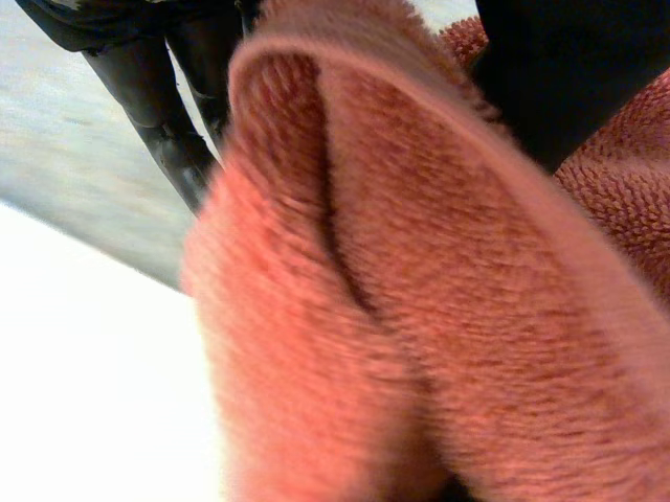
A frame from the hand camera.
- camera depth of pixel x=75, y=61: 520 mm
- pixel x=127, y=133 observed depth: 517 mm
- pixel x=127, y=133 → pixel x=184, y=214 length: 131 mm
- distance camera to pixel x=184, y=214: 505 mm
